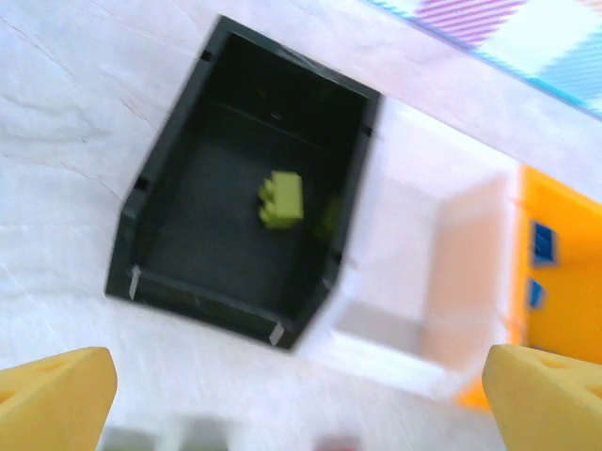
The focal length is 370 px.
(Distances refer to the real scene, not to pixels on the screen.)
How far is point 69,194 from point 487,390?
0.866ft

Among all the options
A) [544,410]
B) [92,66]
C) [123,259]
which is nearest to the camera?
[544,410]

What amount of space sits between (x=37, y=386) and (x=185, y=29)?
31.5 cm

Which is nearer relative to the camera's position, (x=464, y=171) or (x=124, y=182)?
(x=124, y=182)

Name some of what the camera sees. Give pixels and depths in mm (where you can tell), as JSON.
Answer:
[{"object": "pale marbled tabletop", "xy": [66, 141], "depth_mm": 258}, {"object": "black bin", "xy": [179, 160]}, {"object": "white bin", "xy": [414, 235], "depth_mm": 324}, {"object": "orange-yellow bin", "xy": [574, 301], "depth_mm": 317}]

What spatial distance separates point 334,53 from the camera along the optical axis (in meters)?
0.35

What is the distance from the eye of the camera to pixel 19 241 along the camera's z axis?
23.3 centimetres

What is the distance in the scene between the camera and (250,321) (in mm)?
227

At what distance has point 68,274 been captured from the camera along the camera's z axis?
236 millimetres

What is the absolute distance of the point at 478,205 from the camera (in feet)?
0.96

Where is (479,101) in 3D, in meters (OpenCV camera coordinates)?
(0.200, -0.136, 0.399)

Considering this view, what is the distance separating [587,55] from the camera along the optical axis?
1.344 feet

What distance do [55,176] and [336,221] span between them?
0.633ft

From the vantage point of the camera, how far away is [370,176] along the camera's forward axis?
9.18 inches

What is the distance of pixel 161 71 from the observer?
0.29m

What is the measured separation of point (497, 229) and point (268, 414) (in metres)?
0.21

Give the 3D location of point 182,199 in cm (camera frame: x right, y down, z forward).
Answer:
(-8.3, -2.0, 26.9)

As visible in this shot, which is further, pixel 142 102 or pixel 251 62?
pixel 142 102
